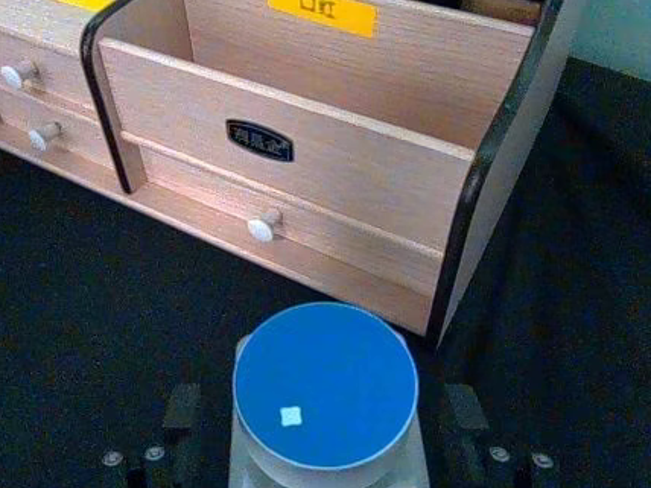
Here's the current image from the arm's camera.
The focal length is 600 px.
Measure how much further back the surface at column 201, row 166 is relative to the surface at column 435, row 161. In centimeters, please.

Roughly 6.2 cm.

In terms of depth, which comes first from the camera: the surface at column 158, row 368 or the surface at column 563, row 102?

Pretty sure it's the surface at column 158, row 368.

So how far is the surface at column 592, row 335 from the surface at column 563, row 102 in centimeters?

My estimate is 15.5 cm.

